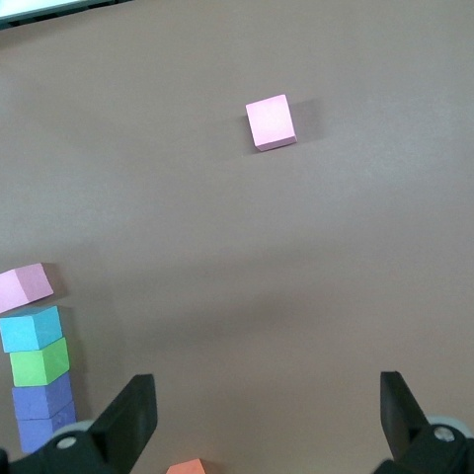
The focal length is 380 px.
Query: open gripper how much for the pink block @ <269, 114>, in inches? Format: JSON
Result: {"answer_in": 2.4}
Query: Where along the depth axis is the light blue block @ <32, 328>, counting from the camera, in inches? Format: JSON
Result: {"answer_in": 24.4}
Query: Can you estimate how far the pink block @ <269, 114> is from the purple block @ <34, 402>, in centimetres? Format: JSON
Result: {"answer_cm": 61.5}
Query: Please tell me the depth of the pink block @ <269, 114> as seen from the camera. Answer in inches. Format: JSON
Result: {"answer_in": 21.8}
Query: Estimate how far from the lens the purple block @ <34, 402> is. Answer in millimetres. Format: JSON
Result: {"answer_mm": 639}
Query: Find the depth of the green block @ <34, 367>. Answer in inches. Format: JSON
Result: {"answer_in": 24.8}
